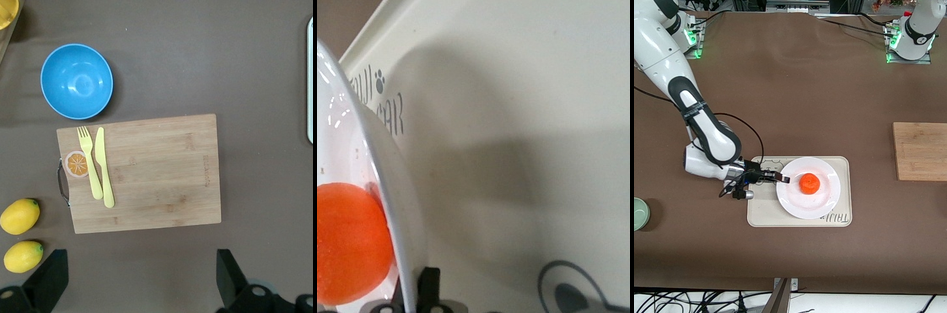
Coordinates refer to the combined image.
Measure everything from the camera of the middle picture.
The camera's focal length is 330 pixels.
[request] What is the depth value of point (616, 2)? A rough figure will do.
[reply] That's 10 centimeters.
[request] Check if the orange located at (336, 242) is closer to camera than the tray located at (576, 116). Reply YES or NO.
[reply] NO
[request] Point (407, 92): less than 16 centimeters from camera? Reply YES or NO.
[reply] NO
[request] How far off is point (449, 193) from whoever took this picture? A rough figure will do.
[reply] Point (449, 193) sits about 20 centimeters away.
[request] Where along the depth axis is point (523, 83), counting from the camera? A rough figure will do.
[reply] Roughly 14 centimeters.
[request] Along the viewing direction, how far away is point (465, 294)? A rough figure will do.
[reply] It's roughly 20 centimeters from the lens.
